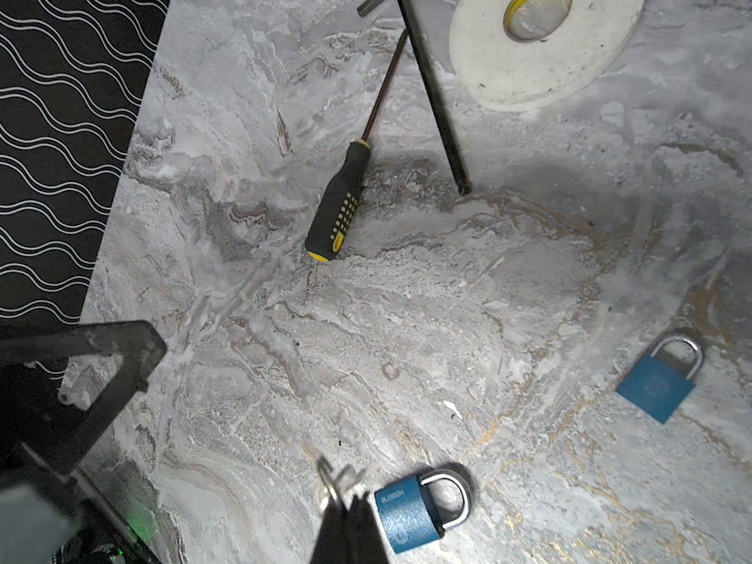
Q1. Suppose a tracker confused the two and placed the black-and-yellow screwdriver at (339, 205) at the blue metal padlock at (655, 386)'s location. In the image, is its error toward the right or left?
A1. Right

Q2. Suppose the blue metal padlock at (655, 386) is moved to where the black-and-yellow screwdriver at (339, 205) now sits. Which way does it go in the image, right or left?
A2. Left

Q3. A laser rangefinder at the camera fires one pulse that strikes both the blue metal padlock at (655, 386) and the black-and-yellow screwdriver at (339, 205). Does the reflection off the blue metal padlock at (655, 386) come back earlier?
A3. Yes

